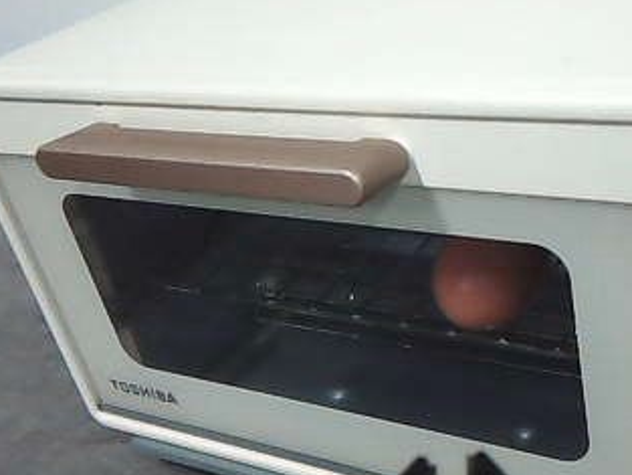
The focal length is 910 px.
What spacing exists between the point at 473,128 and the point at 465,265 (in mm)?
74

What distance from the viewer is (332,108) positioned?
11.01 inches

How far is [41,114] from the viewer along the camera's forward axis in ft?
1.185

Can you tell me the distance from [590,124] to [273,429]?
8.52 inches

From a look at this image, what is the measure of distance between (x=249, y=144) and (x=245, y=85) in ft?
0.074

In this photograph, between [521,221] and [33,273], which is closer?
[521,221]

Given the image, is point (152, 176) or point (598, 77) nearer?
point (598, 77)

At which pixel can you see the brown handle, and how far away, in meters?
(225,164), 0.281 meters

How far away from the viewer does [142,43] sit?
375mm

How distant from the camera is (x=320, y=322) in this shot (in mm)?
479

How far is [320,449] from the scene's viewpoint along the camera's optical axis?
1.253ft

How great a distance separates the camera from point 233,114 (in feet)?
1.002

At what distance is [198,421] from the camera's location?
0.424 metres

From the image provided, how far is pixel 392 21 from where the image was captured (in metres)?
0.333

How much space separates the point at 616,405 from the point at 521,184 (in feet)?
0.267

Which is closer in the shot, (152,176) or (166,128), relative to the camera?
(152,176)

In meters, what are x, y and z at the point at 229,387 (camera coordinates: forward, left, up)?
(0.399, 0.037, -0.064)

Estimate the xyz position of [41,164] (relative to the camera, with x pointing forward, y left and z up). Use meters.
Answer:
(0.333, 0.093, 0.025)
